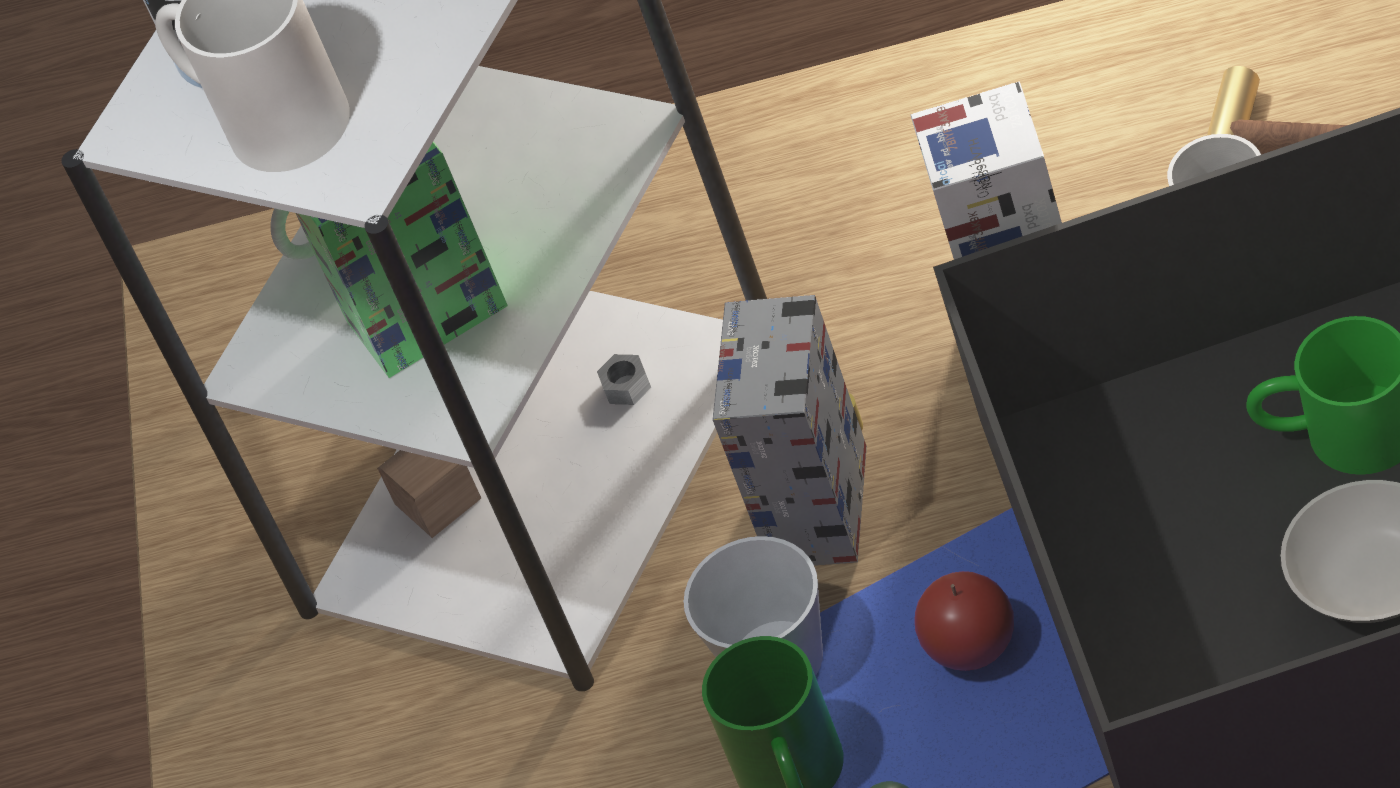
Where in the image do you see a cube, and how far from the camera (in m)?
(429, 489), 3.122 m

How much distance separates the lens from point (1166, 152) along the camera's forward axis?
3221 millimetres

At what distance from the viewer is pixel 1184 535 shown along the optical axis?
9.860 feet

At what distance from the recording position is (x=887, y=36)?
452.7 cm

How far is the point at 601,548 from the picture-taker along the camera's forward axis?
311.2 cm

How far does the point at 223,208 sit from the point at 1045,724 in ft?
6.079

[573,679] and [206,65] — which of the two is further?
[573,679]

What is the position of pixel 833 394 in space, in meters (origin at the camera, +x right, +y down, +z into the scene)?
(0.090, 0.000, 3.025)

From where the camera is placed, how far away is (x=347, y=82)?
2760mm

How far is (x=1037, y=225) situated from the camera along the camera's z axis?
3023mm

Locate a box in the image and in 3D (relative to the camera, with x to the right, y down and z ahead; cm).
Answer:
(790, 427), at (5.9, 2.2, 294.5)

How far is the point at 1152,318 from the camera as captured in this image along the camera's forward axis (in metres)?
3.063

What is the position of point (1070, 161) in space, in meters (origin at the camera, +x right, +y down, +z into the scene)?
(0.268, -0.168, 3.238)

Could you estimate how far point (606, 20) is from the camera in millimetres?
4635

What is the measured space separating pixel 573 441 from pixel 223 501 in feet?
0.861

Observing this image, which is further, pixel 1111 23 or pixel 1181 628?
pixel 1111 23

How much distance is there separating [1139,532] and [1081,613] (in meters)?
0.074

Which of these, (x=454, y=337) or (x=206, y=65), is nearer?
(x=206, y=65)

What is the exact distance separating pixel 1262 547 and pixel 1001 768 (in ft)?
0.771
